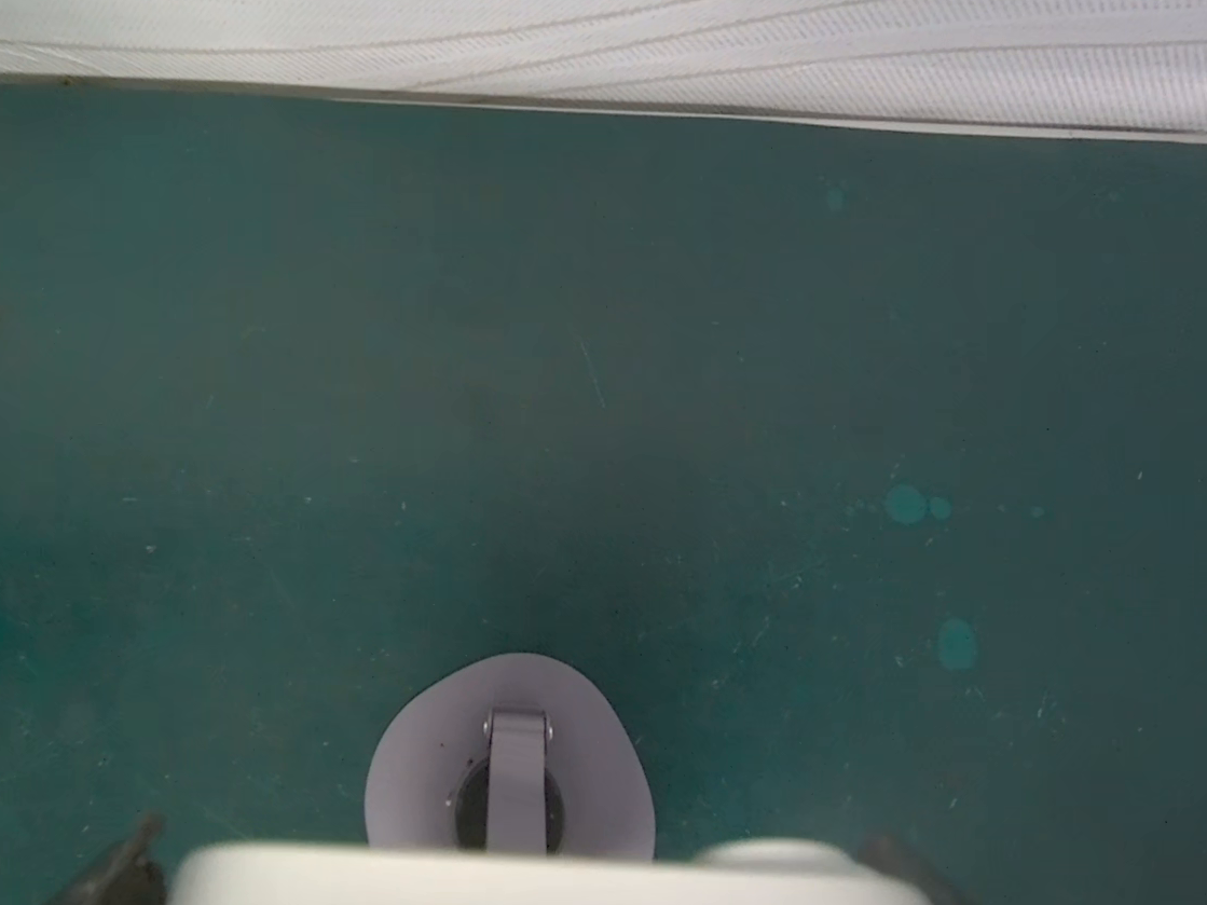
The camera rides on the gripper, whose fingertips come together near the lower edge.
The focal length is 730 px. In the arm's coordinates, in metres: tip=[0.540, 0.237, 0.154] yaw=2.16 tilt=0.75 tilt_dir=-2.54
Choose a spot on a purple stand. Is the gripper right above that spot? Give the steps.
Purple stand: at (508, 736)
Going straight down, the gripper lands at: (496, 877)
Error right in the image ≈ 0.002 m
Error up in the image ≈ 0.010 m
Image right, in the arm's axes = (cos(yaw), sin(yaw)) = (cos(2.16), sin(2.16)) = (-0.556, 0.831)
Image up, in the arm's axes = (-sin(yaw), cos(yaw)) = (-0.831, -0.556)
Move = error right × image right + error up × image up = 0.002 × (-0.556, 0.831) + 0.010 × (-0.831, -0.556) = (-0.009, -0.004) m
Target = tip + move = (0.540, 0.237) + (-0.009, -0.004) = (0.531, 0.233) m
Length of the move = √((-0.009)² + (-0.004)²) = 0.010 m
Lined up (within 0.02 m)? 0.010 < 0.02, so yes
